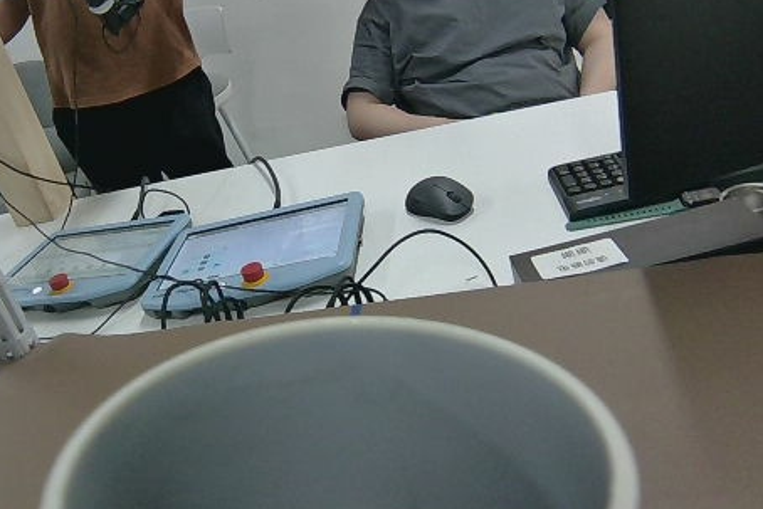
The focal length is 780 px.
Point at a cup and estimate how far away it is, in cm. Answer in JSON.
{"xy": [343, 469], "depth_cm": 15.5}
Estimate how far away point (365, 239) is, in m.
1.071
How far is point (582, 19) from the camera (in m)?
1.630
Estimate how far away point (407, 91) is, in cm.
168.5
